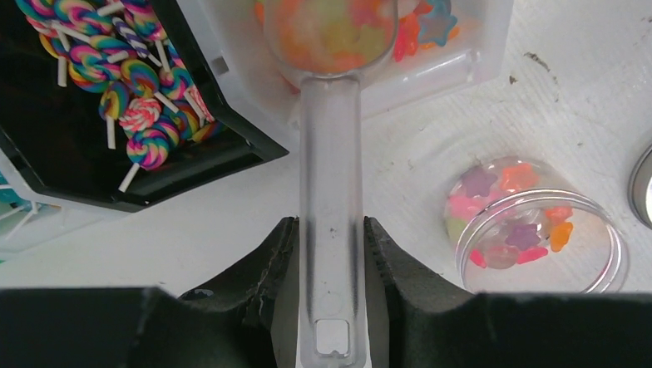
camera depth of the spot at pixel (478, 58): 166 mm
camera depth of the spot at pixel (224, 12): 158 mm
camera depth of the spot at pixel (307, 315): 120 mm
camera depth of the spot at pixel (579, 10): 190 mm
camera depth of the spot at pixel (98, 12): 191 mm
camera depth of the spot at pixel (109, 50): 206 mm
